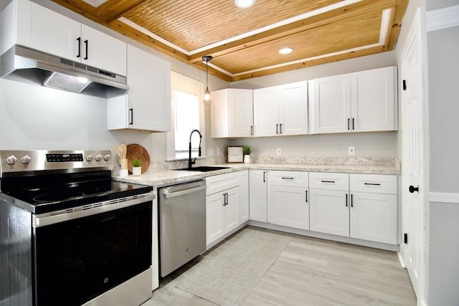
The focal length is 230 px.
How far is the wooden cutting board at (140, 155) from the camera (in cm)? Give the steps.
Edges: (131, 143), (131, 173)
Actual span ≈ 33.2 cm
Span in pixels = 173 - 143 = 30 px
Distance from the camera = focal length × actual span / span in pixels = 230 × 33.2 / 30 = 254.5 cm
